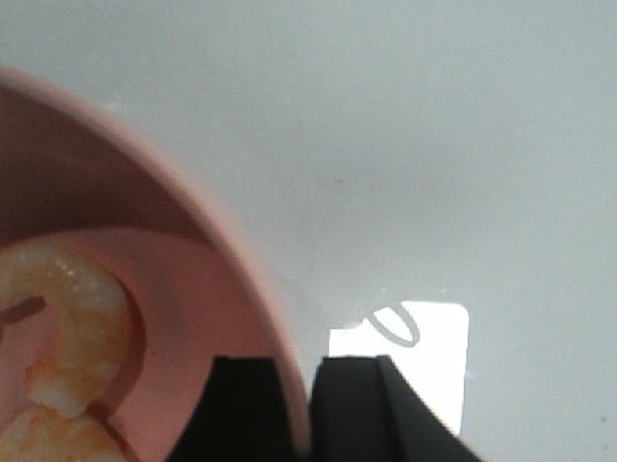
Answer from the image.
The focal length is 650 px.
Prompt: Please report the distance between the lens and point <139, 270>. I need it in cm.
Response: Approximately 17.4 centimetres.

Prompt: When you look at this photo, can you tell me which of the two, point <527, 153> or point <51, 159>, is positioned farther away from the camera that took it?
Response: The more distant is point <527, 153>.

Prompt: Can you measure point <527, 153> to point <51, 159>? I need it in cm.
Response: It's about 13.0 centimetres.

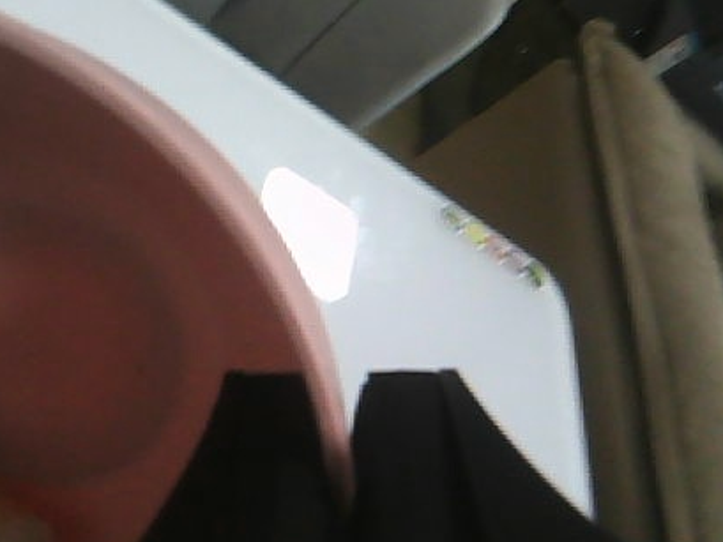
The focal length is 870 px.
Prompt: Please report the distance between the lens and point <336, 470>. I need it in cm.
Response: Approximately 9.9 centimetres.

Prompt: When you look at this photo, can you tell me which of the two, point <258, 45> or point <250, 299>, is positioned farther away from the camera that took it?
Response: The more distant is point <258, 45>.

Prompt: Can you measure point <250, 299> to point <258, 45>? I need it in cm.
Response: It's about 106.5 centimetres.

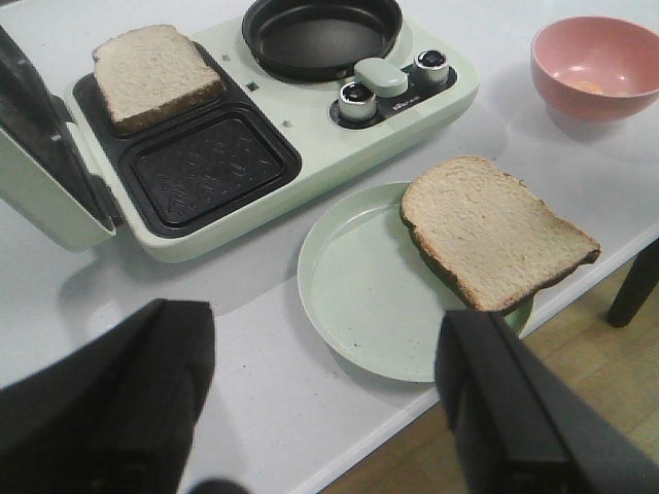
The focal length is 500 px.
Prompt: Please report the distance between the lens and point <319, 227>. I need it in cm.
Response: Approximately 43.4 centimetres.

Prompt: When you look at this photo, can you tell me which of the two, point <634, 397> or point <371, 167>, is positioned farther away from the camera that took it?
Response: The more distant is point <634, 397>.

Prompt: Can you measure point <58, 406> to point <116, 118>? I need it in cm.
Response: It's about 43.6 centimetres.

